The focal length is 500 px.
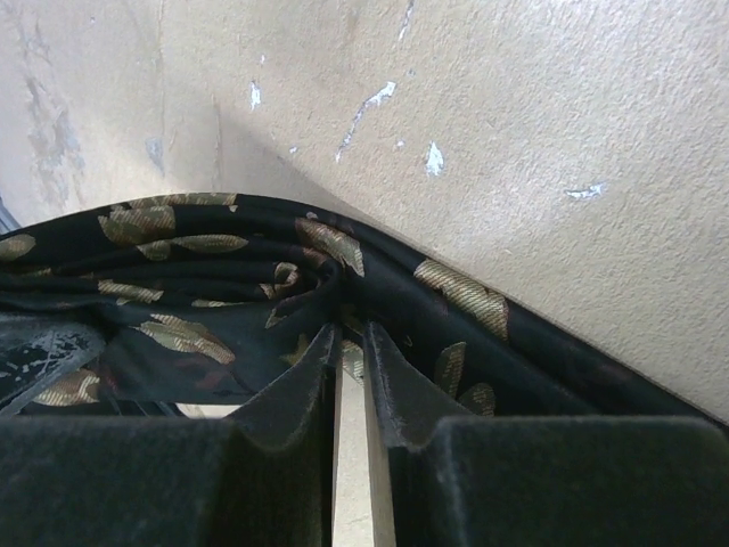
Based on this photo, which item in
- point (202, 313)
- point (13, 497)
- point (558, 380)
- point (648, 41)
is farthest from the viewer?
point (202, 313)

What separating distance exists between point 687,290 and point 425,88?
0.228 ft

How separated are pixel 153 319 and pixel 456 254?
0.269 ft

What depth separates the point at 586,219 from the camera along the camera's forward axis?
0.10 metres

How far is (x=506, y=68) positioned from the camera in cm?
10.2

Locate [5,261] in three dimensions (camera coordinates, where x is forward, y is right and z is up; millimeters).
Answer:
(134, -100, 3)

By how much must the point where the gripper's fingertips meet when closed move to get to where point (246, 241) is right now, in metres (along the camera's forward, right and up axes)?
(0.001, -0.032, 0.028)

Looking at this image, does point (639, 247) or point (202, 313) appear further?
point (202, 313)

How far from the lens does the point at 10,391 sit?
0.13 metres

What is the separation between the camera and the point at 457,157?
11.7 cm

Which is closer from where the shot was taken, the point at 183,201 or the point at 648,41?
the point at 648,41

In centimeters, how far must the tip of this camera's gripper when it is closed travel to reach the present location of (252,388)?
3.4

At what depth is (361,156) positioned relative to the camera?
13.7 centimetres

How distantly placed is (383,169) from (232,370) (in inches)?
2.76

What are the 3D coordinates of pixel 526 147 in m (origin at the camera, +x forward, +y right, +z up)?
(0.104, 0.034, 0.026)

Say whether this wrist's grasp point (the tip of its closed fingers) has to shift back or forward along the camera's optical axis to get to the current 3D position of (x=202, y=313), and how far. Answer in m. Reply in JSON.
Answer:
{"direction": "back", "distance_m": 0.018}

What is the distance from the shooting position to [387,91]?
12.4 centimetres

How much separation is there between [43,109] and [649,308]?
0.35 metres

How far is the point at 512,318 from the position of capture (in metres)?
0.12

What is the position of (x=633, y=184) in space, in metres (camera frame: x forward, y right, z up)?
(0.093, 0.050, 0.017)

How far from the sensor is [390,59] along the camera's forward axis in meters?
0.12

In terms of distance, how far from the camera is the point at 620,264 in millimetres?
99

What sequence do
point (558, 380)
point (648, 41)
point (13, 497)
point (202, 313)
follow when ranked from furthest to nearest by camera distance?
point (202, 313) > point (558, 380) > point (648, 41) > point (13, 497)

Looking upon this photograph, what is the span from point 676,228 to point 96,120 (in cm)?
26.6

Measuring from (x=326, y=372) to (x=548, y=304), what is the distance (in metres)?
0.05

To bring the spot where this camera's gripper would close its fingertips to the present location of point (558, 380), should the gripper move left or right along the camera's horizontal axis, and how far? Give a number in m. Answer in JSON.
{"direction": "right", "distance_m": 0.047}
